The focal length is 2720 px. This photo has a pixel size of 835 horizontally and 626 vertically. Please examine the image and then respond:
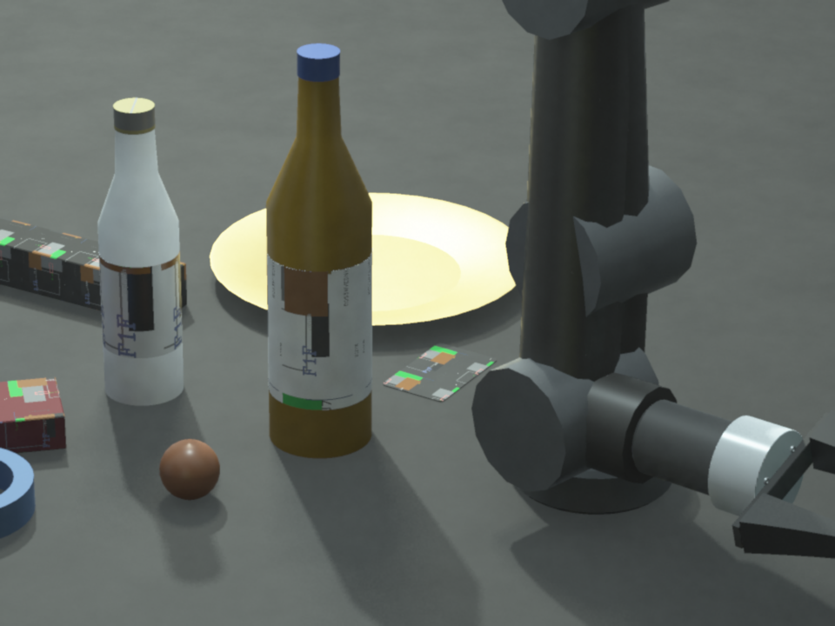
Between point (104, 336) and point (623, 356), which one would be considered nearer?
point (623, 356)

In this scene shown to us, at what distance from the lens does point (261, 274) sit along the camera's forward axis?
2.247 m

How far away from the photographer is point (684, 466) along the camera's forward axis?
1.811 meters

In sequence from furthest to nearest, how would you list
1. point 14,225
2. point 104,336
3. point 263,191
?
point 263,191
point 14,225
point 104,336

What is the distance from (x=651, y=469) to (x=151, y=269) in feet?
1.369

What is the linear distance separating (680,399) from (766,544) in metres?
0.325

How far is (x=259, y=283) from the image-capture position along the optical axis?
2.227m

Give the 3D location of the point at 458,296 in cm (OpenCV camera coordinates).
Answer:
(3.4, -1.4, 221.1)

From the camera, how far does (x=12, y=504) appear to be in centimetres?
187.0

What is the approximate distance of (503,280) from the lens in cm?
222.4

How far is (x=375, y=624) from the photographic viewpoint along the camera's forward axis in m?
1.777

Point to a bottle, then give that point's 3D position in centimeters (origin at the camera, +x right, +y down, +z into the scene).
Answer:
(139, 269), at (-20.5, -3.2, 200.2)

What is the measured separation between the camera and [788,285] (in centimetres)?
225.7

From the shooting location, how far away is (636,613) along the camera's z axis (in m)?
1.793

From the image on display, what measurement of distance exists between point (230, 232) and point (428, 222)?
172mm

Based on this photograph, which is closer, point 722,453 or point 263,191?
point 722,453

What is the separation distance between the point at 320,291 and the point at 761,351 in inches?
16.13

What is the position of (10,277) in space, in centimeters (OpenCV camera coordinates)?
(-33.5, -2.9, 223.4)
